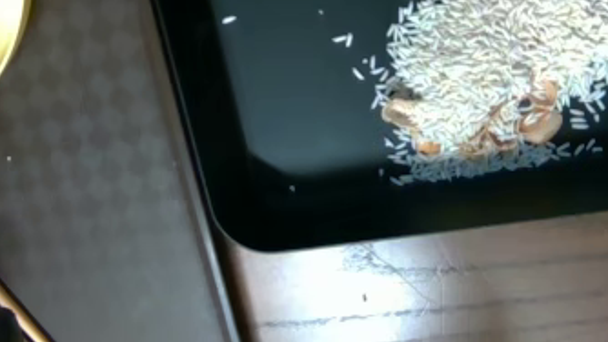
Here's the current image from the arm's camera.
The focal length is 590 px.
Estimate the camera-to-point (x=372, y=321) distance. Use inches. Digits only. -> 12.7
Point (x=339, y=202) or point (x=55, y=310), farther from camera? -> point (x=55, y=310)
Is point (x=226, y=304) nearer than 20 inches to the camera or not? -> yes
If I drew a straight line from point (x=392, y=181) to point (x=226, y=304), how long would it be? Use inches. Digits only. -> 4.3
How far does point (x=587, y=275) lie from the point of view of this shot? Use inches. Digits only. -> 11.6
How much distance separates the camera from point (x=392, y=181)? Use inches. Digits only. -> 11.5
